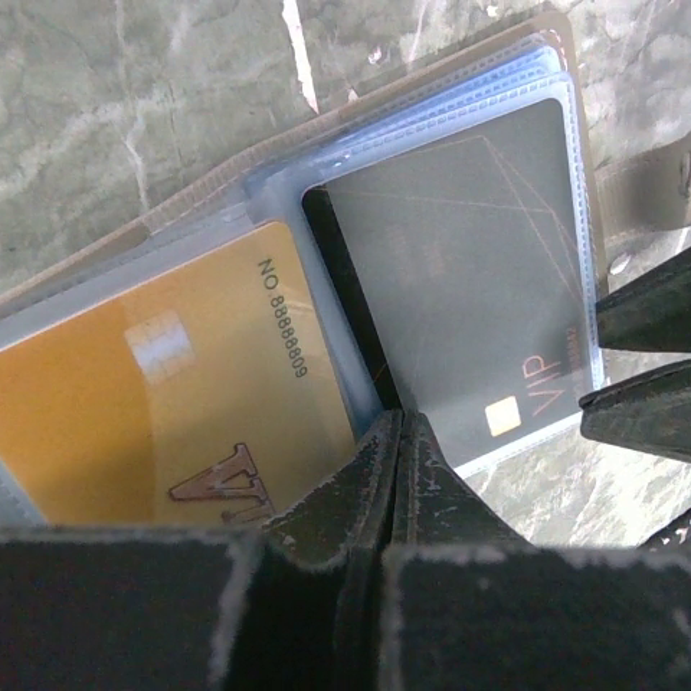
How far must you still advance to be level with the black VIP card at (442, 226)? Answer in cm. Number only.
2.0
whats the distance gripper tips -> the orange credit card at (159, 413)
Answer in cm. Number only.
5.8
L/R offset to the black VIP card at (442, 226) from the tips? Answer in cm.
right 0.8
